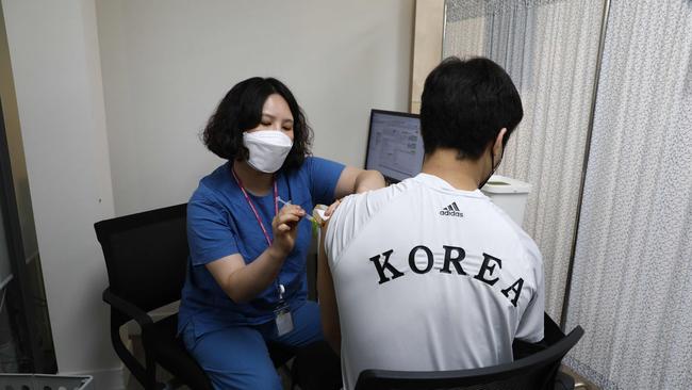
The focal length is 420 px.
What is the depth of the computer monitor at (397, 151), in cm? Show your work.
Edge pixels: (391, 111), (391, 183)
True span ≈ 36.4 cm
Span in the image = 183 - 111 = 72 px
Depth = focal length * true span / span in the image = 420 * 36.4 / 72 = 212.3 cm
